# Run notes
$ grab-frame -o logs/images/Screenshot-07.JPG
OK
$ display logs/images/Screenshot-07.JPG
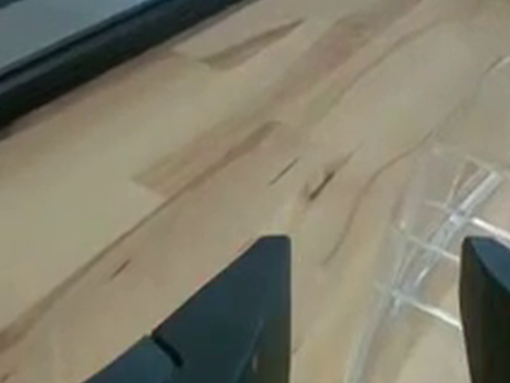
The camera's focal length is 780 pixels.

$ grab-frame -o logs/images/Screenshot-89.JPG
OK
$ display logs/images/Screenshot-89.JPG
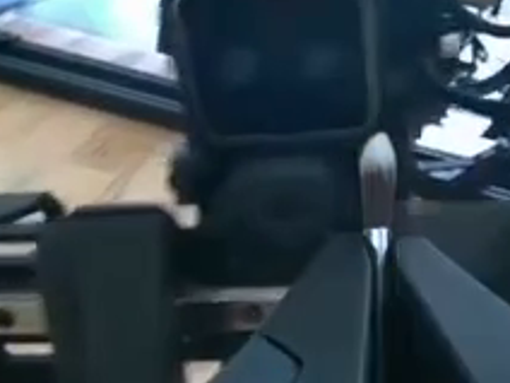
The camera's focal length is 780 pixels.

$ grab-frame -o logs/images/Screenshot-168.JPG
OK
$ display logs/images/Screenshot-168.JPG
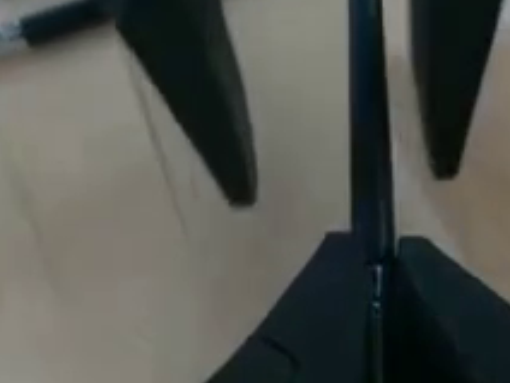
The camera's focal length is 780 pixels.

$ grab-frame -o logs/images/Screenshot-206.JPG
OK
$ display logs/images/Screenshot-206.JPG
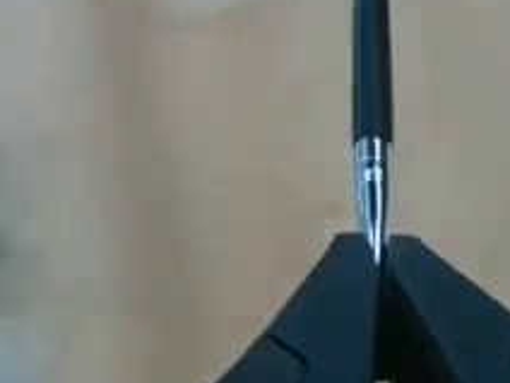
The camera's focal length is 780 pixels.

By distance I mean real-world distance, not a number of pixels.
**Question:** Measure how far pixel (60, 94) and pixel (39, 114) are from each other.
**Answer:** Approximately 1.2 centimetres.

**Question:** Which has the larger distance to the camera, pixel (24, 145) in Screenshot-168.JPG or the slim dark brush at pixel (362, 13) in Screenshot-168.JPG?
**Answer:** I'd go with pixel (24, 145) in Screenshot-168.JPG.

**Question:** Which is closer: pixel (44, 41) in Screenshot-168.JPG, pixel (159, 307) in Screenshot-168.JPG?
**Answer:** pixel (159, 307) in Screenshot-168.JPG

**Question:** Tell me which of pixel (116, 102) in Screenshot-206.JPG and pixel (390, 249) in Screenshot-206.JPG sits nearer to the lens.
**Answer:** Pixel (390, 249) in Screenshot-206.JPG is in front.

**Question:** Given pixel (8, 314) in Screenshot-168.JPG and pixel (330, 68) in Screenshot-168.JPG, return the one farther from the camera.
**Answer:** Pixel (330, 68) in Screenshot-168.JPG sits farther back.

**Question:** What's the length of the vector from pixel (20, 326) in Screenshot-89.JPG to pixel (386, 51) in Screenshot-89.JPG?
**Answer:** The distance is about 11.0 centimetres.

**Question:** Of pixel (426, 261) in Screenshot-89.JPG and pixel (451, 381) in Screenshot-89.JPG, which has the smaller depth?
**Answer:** Closer: pixel (451, 381) in Screenshot-89.JPG

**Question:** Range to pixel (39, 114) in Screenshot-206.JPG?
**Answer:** Around 33.3 centimetres.

